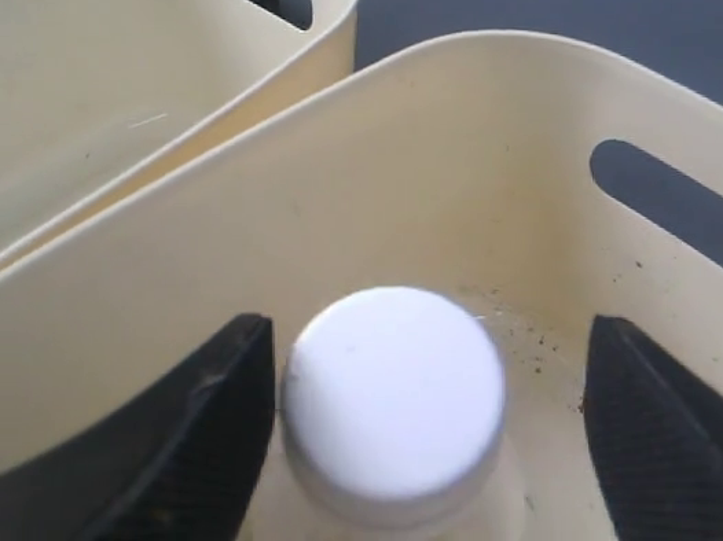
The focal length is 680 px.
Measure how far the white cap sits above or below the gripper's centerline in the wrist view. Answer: down: 0.5 cm
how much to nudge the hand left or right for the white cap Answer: left: 0.8 cm
